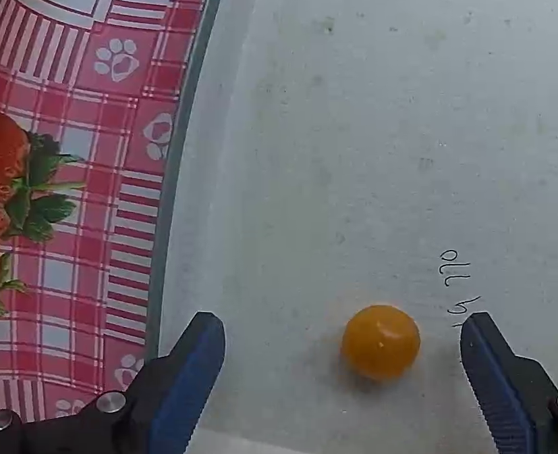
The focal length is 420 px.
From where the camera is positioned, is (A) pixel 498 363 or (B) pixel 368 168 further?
(B) pixel 368 168

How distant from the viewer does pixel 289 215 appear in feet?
0.456

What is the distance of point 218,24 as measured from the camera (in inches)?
4.73

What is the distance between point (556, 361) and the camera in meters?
0.118

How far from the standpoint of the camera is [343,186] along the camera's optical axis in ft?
0.443

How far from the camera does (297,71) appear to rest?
0.139 metres

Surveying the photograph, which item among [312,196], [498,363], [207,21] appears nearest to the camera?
[498,363]

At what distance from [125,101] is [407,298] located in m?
0.128

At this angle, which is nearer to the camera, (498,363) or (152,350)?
(498,363)

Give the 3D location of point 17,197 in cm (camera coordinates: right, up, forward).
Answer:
(-10.4, 1.0, 14.0)

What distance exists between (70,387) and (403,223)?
5.91 inches

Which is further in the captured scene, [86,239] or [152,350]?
[86,239]

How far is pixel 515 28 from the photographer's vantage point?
12.2 cm

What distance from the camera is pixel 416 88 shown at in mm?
130

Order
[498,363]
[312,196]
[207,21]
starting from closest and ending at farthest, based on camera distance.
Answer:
[498,363] → [207,21] → [312,196]

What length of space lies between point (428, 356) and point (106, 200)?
0.130 m

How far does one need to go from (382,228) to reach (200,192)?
0.060 metres

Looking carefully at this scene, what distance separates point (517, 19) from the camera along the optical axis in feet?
0.399

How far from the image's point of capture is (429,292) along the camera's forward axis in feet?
0.421

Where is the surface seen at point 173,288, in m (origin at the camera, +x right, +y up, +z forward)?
(-0.032, -0.019, 0.123)

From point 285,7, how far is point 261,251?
90 millimetres

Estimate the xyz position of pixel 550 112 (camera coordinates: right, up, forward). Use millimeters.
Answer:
(94, 40, 119)

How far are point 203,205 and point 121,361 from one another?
7.4 centimetres
